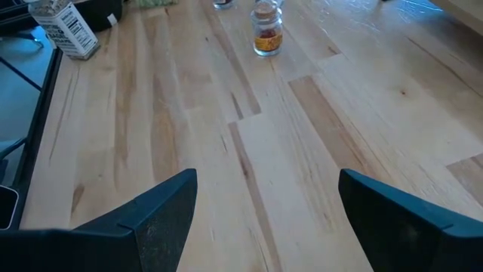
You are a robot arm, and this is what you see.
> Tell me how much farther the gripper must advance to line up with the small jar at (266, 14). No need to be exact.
9 inches
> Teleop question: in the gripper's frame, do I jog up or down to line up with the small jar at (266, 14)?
up
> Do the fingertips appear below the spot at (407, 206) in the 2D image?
no
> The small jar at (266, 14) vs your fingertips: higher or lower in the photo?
higher
